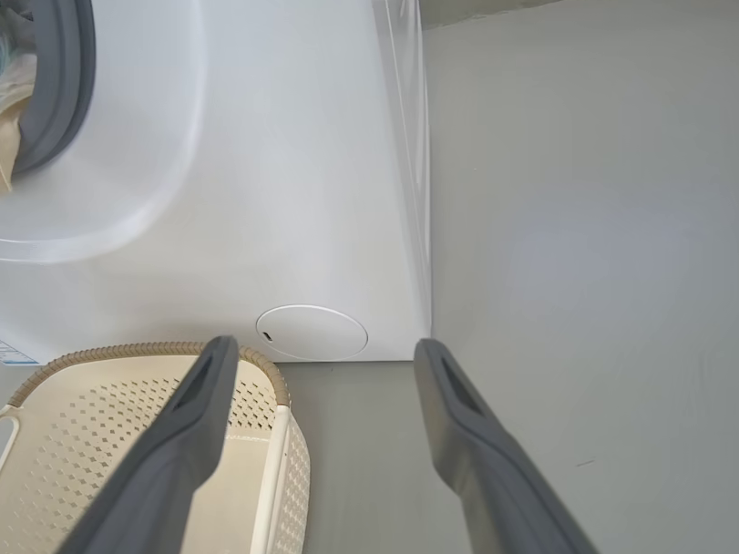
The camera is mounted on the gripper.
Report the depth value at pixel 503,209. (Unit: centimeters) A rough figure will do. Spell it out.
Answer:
fifty-five centimetres
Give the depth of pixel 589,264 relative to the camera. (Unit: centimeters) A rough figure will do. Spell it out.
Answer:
forty-nine centimetres
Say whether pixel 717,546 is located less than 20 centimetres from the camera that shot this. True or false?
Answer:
false
